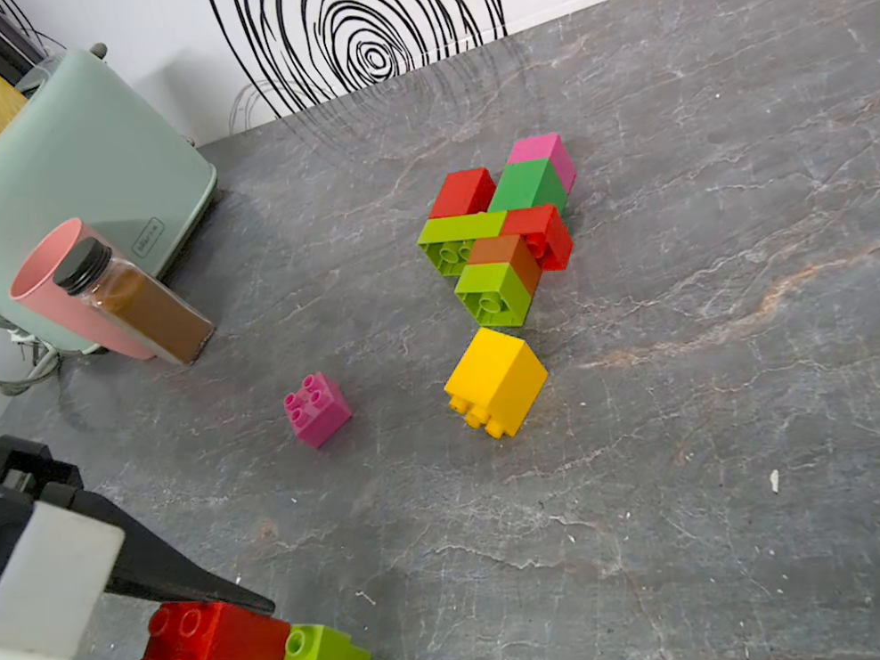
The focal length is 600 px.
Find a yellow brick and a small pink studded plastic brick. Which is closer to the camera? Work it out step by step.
Yellow brick: pixel (494, 385), depth ≈ 29.9 cm
Small pink studded plastic brick: pixel (316, 407), depth ≈ 37.2 cm
Depths: 29.9 < 37.2
Closer: yellow brick
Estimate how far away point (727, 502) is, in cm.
25.1
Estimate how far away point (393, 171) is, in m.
0.51
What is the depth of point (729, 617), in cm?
22.9
